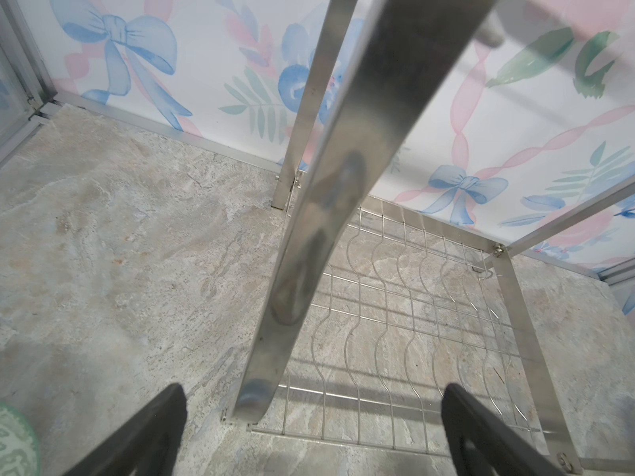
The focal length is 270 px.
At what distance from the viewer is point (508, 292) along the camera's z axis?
419 millimetres

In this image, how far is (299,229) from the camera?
0.317ft

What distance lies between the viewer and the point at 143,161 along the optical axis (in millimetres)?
370

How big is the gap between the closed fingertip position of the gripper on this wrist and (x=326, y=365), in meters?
0.242

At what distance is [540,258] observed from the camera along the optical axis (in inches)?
23.26

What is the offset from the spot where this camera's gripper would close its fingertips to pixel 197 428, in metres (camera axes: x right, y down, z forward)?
(-0.112, 0.115, 0.155)

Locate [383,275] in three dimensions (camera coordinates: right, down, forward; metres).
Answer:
(0.103, 0.056, 0.413)

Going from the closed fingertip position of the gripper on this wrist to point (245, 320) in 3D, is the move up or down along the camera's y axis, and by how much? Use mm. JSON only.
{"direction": "down", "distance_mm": 38}

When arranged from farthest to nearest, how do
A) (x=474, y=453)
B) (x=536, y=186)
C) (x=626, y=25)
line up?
(x=536, y=186) > (x=626, y=25) > (x=474, y=453)

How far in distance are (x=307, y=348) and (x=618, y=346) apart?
0.653m

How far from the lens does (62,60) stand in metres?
0.372

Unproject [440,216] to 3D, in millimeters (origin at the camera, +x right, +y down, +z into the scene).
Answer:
(260, -41, 564)

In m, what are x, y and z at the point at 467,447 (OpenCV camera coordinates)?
(0.045, 0.058, 0.078)

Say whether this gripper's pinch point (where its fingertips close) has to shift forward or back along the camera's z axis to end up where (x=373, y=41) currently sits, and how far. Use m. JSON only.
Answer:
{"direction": "back", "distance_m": 0.036}

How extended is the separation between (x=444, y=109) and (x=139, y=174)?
0.436 m

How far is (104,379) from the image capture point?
24.3 centimetres

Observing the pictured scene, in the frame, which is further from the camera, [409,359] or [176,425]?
[409,359]

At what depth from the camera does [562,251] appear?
0.628 m

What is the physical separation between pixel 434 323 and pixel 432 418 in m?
0.120

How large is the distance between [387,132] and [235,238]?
319 mm

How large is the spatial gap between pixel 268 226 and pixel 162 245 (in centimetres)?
13.6

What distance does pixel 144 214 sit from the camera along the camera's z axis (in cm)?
33.4

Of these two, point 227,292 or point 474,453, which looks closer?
point 474,453

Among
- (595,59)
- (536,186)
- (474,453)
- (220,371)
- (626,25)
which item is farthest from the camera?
(536,186)

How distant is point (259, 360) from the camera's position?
13.6 cm

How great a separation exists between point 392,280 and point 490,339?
0.607ft

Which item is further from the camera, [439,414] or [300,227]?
[439,414]
